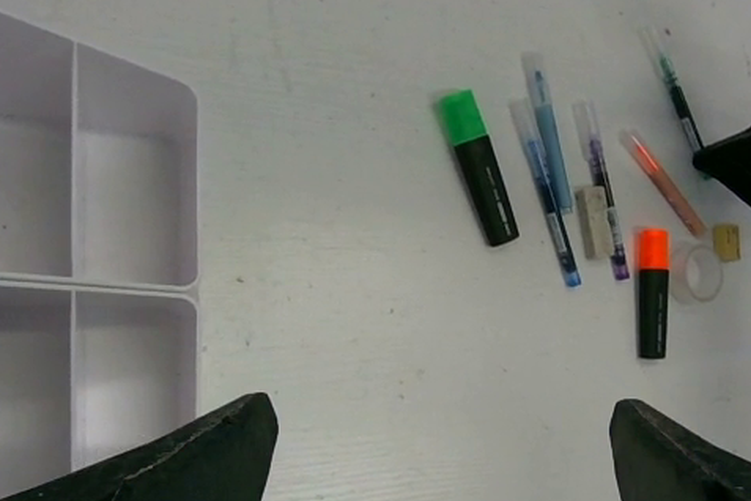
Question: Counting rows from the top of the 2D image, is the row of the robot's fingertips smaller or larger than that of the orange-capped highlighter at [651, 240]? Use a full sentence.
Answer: The row number is larger for the robot's fingertips.

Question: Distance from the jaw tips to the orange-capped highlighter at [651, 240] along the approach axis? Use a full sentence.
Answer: The approach depth from the fingertips to the orange-capped highlighter is about 30.0 cm.

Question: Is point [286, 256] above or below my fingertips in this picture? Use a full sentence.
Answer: Point [286, 256] appears above the fingertips in the picture.

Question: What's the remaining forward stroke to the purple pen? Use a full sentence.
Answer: The purple pen lies ahead of the gripper tips, along the gripper axis, by 35.6 cm.

